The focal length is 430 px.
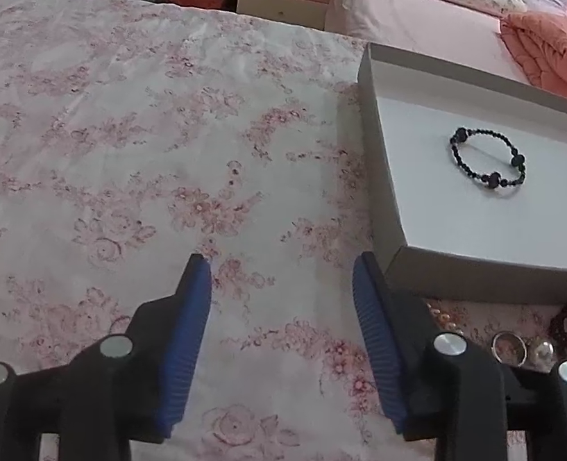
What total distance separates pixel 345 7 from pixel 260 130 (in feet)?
4.534

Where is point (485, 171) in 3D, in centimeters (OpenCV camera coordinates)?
(14.0, -3.7, 27.1)

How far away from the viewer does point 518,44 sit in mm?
1248

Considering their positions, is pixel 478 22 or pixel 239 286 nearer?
pixel 239 286

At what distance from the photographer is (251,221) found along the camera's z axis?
0.698ft

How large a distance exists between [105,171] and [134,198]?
0.090 ft

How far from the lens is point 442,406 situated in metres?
0.070

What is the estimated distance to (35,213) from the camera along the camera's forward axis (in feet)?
0.621

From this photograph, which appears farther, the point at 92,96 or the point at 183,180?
the point at 92,96

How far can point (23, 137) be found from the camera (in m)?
0.222

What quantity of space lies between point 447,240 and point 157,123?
18.5 cm

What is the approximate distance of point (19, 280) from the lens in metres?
0.164

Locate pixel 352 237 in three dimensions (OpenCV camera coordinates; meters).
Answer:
(0.035, 0.004, 0.217)

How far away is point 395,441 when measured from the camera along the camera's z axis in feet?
0.492

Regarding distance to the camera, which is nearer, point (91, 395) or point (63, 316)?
point (91, 395)

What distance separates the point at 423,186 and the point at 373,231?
0.060 metres

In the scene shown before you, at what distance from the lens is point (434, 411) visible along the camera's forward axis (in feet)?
0.228
